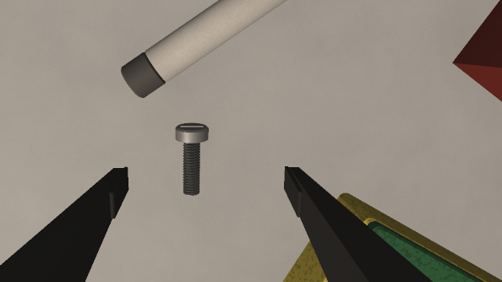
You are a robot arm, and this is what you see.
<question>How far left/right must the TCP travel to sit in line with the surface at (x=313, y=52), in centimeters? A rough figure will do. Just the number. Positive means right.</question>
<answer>5</answer>
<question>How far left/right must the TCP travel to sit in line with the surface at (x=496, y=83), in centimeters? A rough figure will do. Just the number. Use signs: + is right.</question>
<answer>13</answer>
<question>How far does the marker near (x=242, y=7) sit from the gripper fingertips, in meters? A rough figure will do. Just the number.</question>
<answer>0.08</answer>
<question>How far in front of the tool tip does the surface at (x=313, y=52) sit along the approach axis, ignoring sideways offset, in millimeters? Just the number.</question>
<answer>18</answer>
